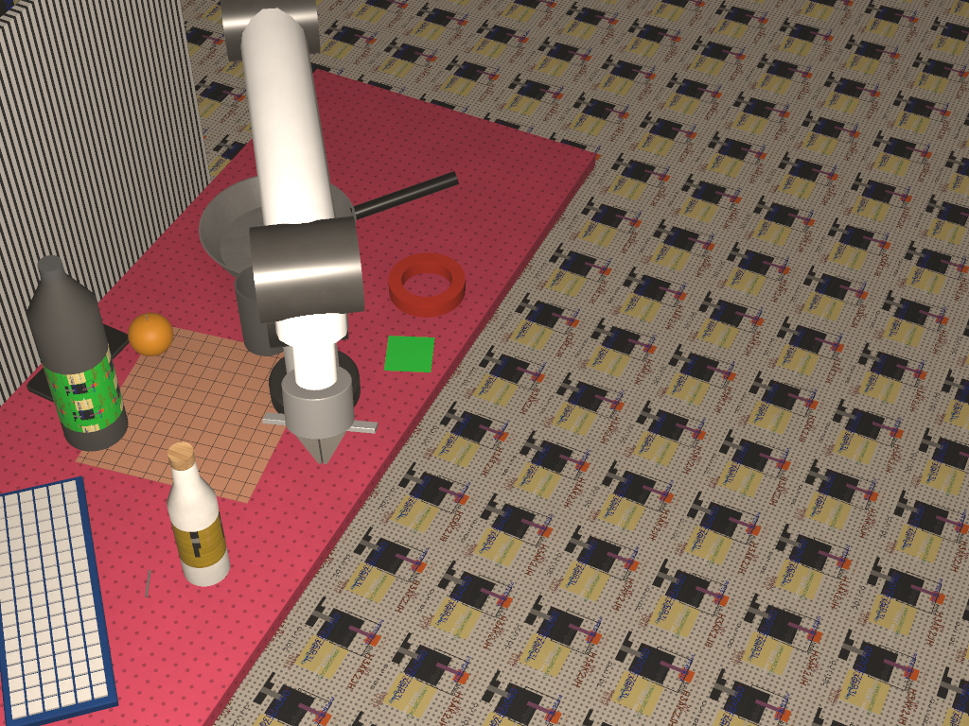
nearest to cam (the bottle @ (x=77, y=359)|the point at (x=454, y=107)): bottle @ (x=77, y=359)
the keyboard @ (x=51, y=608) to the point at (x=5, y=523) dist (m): 0.16
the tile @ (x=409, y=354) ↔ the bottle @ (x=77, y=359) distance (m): 0.48
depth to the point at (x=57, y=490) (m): 2.04
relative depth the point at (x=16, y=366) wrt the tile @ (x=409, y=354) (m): 0.44
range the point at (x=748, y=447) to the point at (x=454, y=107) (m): 1.29
